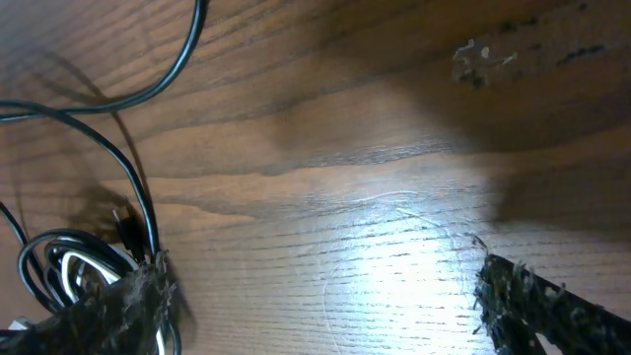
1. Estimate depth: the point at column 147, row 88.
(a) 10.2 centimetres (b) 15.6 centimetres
(b)
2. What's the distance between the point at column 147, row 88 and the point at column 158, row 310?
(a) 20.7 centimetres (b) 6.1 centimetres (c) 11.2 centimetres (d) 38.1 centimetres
(c)
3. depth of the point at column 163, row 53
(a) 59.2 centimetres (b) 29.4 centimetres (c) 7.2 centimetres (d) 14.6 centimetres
(d)
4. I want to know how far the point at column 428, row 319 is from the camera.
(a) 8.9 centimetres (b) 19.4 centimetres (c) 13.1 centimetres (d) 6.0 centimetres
(c)
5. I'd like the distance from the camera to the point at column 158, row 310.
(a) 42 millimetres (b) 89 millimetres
(b)
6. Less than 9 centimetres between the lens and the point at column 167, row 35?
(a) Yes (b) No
(b)
